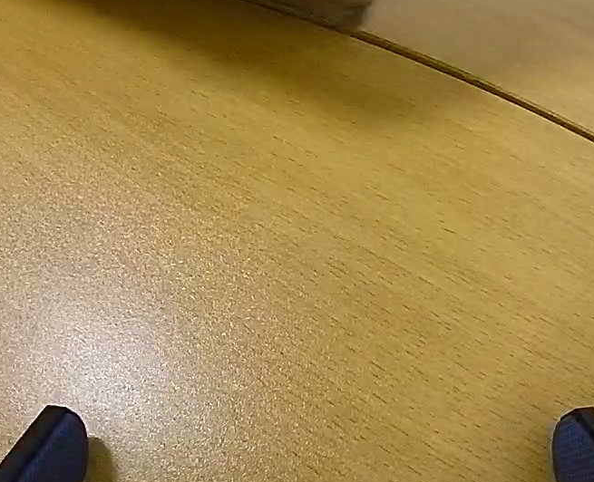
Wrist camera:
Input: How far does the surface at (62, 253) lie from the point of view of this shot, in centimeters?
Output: 15.0 cm
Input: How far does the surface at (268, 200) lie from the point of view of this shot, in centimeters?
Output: 15.9 cm
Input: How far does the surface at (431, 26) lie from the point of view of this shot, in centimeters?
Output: 21.3 cm
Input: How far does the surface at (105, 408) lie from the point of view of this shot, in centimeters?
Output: 12.3 cm
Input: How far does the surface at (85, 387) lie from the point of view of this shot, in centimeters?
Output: 12.6 cm
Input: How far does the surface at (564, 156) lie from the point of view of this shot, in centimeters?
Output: 16.6 cm
